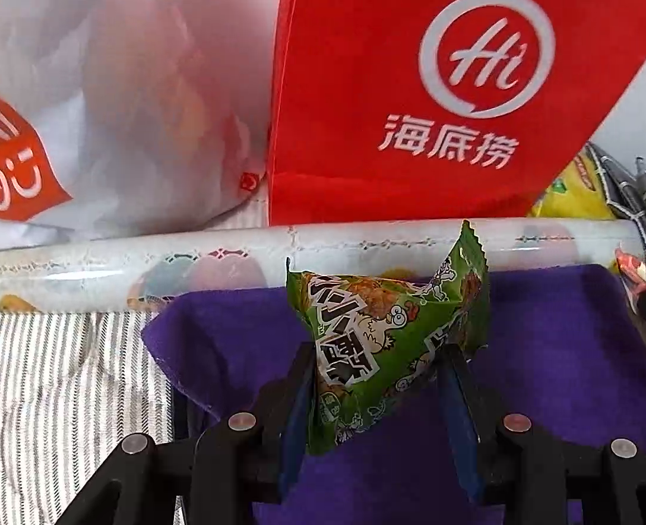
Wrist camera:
(1) What is the Euclidean distance between pixel [536, 268] and pixel [637, 27], in m?
Solution: 0.191m.
(2) Of the two, pixel [597, 162] and pixel [271, 221], which is closest to the camera?
Solution: Pixel [271, 221].
(3) I want to know how far pixel [239, 350] is from the camera. [m]
Solution: 0.197m.
